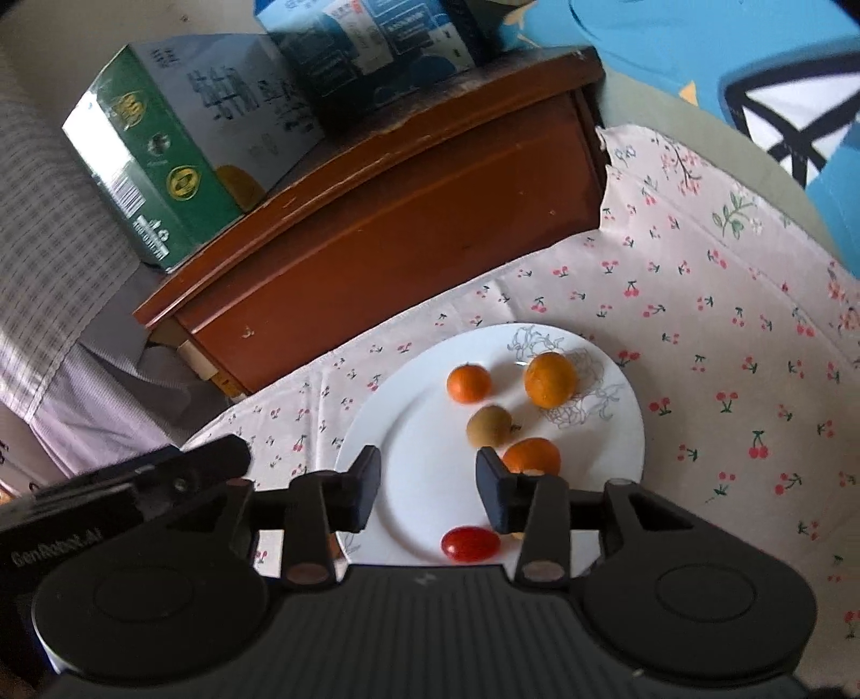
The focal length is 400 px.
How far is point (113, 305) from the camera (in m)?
0.49
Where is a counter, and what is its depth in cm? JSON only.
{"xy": [726, 334], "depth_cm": 20.7}
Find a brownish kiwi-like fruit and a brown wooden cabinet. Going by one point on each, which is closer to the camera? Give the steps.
Brownish kiwi-like fruit: pixel (489, 426), depth ~ 22.9 cm
Brown wooden cabinet: pixel (409, 215), depth ~ 32.3 cm
Depths: 22.9 < 32.3
Closer: brownish kiwi-like fruit
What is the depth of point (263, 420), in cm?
38.9
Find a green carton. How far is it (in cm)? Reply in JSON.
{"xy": [156, 156], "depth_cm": 24.1}
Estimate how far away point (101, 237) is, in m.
0.49
